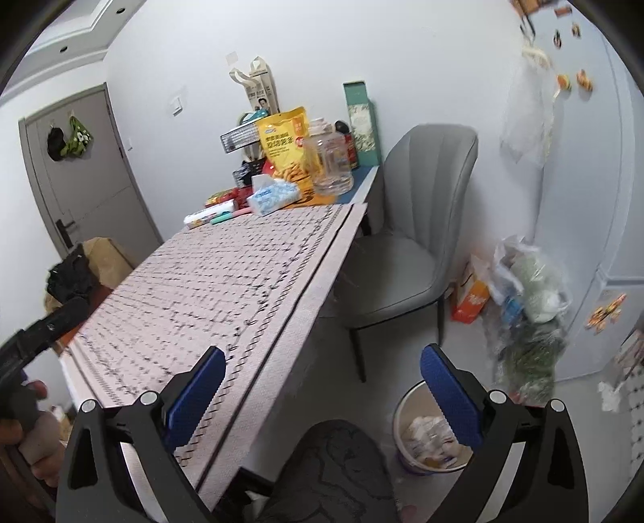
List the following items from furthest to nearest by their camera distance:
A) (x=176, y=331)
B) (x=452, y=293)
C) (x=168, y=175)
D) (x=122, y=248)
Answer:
(x=168, y=175) > (x=452, y=293) > (x=122, y=248) > (x=176, y=331)

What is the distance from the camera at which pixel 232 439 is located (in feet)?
0.68

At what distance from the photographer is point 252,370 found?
27.3cm

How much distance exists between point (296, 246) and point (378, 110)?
0.73 metres

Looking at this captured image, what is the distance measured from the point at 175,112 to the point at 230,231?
1.13m

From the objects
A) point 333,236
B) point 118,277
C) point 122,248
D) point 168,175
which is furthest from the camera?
point 168,175

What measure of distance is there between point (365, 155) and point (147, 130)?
1.51 metres

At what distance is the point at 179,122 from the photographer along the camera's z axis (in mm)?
1083

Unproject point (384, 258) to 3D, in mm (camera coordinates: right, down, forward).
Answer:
(230, -65, 892)

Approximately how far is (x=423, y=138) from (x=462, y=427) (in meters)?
0.93

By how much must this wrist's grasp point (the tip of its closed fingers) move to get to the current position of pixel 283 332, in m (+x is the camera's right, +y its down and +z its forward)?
(-0.051, 0.037, 0.186)

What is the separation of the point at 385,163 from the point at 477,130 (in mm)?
422

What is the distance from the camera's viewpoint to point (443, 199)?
0.63m

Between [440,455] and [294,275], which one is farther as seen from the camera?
[440,455]

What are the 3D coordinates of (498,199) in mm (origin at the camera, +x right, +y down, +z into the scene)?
(761, -332, 831)

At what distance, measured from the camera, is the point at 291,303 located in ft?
1.16

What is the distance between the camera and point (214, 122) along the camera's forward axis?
3.421 ft

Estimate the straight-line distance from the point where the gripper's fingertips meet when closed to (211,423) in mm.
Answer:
199

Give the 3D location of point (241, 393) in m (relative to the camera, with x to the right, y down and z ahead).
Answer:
(-0.091, 0.134, 0.249)

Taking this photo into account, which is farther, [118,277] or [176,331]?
[118,277]

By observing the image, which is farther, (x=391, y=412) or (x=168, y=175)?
(x=168, y=175)

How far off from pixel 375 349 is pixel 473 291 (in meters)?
0.52

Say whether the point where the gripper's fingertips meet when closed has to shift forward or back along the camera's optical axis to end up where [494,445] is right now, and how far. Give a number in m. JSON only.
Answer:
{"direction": "back", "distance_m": 0.086}

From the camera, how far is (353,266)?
0.90 meters

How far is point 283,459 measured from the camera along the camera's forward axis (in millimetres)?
775

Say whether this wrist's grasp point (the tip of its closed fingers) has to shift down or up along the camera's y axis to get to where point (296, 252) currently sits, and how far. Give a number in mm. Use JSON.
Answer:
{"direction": "up", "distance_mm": 82}

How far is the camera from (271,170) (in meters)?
0.84
